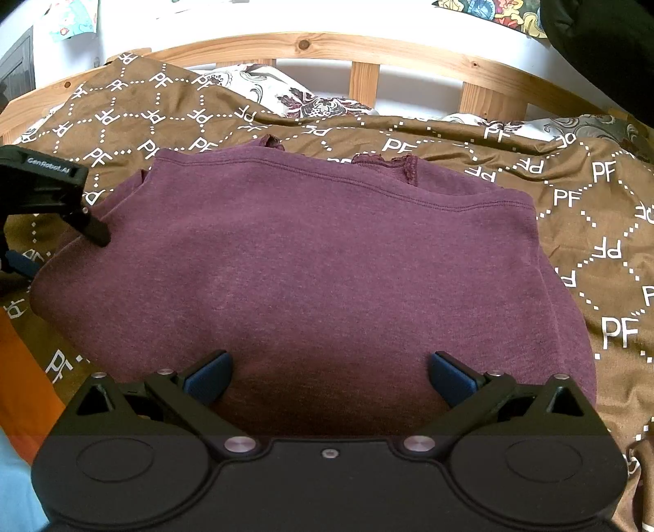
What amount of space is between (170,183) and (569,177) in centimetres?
42.4

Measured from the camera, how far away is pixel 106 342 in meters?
0.155

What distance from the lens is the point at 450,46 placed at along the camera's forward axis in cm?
39.0

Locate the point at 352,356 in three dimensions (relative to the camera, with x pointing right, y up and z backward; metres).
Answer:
(0.011, -0.038, -0.152)

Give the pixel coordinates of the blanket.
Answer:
[593,205]

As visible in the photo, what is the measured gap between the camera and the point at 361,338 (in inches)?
6.31

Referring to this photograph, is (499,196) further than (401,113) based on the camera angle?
No

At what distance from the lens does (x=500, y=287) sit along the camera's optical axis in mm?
185

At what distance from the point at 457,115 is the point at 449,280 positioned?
14.02 inches

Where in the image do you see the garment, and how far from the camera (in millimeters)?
(311, 266), 195 millimeters

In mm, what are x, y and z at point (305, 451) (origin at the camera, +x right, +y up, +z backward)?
(-5, -32, -52)

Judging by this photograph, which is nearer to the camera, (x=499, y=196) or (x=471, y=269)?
(x=471, y=269)

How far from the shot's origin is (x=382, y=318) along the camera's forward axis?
170 mm

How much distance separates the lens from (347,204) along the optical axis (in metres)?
0.247

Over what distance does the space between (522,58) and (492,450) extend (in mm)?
628

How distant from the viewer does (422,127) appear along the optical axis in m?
0.328

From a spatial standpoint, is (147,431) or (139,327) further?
(139,327)

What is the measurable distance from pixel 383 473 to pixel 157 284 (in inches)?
7.40

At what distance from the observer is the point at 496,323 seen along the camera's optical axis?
16.7cm
